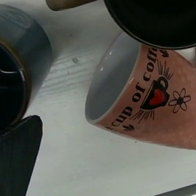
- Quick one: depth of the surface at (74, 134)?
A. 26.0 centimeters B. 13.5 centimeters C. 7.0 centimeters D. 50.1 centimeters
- A
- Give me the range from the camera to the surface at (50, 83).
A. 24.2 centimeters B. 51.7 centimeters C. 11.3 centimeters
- A
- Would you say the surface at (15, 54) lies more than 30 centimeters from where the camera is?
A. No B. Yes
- A
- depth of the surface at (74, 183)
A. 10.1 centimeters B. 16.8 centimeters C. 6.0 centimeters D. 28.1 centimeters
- D
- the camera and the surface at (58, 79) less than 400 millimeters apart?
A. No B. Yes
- B
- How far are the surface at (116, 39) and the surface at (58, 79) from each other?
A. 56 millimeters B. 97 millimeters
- A
